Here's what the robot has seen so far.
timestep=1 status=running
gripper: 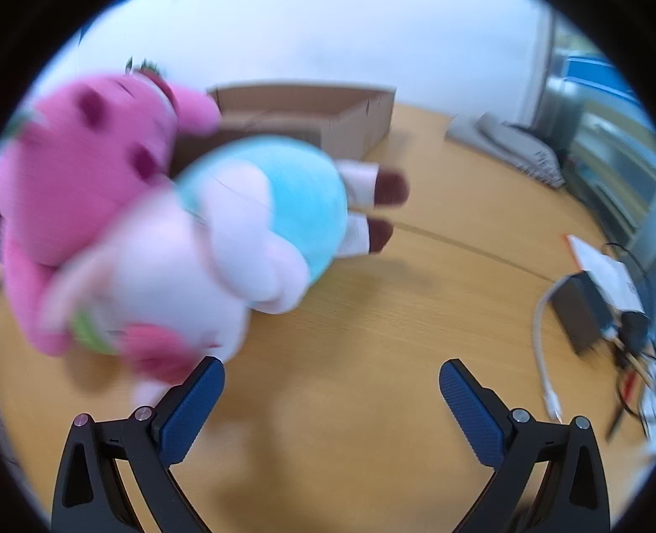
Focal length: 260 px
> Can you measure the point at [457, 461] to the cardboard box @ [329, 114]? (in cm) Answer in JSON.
{"value_cm": 57.4}
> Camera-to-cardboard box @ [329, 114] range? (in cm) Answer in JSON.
{"value_cm": 47.5}
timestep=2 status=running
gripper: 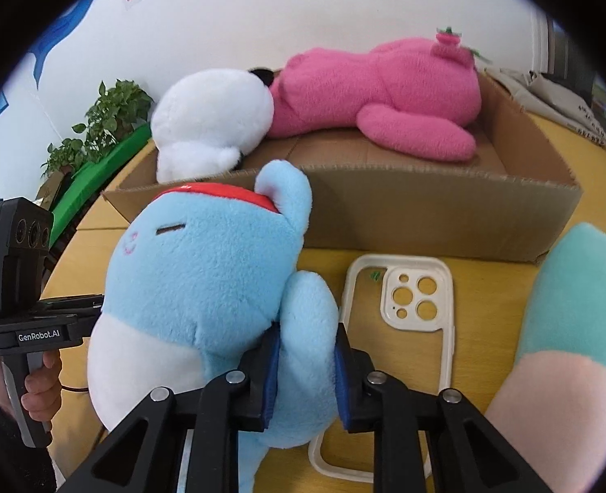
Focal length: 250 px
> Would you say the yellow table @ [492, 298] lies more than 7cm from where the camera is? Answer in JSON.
{"value": true}
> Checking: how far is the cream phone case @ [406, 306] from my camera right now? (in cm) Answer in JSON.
{"value_cm": 15.8}
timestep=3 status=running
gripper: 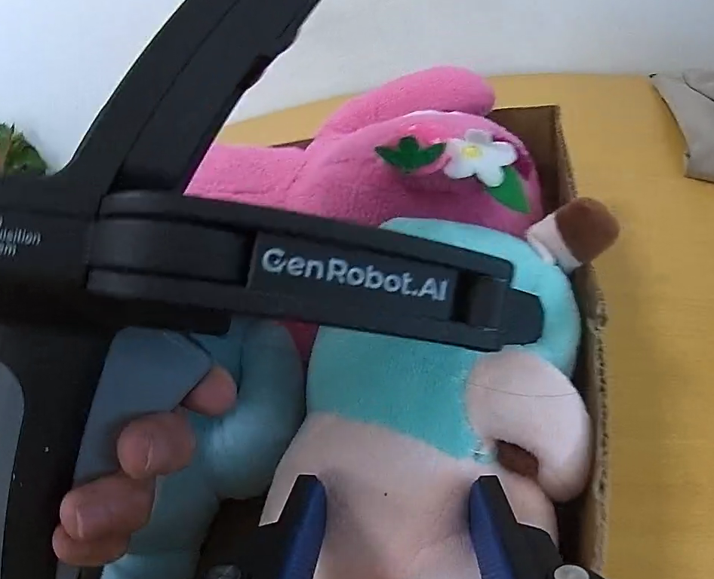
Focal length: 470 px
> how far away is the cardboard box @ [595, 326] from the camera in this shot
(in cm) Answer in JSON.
{"value_cm": 14.2}
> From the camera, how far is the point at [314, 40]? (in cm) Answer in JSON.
{"value_cm": 75.1}
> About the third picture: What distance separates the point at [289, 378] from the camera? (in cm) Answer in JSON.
{"value_cm": 20.7}
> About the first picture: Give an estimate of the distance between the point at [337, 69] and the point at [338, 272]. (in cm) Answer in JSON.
{"value_cm": 93.2}
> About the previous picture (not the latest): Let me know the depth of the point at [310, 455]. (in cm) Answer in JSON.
{"value_cm": 11.3}
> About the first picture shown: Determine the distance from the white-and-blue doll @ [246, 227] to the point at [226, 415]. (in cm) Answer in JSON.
{"value_cm": 10.4}
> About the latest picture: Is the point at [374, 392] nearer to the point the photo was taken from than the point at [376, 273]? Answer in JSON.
{"value": false}
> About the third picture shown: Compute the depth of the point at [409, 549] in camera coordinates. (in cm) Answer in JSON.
{"value_cm": 10.1}
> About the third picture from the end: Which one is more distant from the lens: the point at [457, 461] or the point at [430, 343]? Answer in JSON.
{"value": "point at [430, 343]"}
